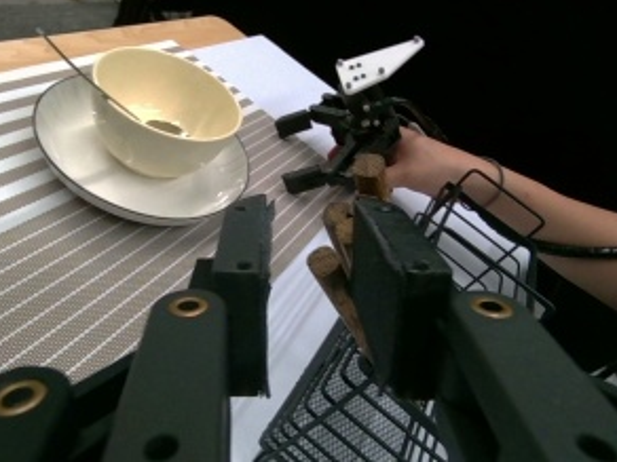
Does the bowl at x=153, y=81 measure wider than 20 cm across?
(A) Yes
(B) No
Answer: (B)
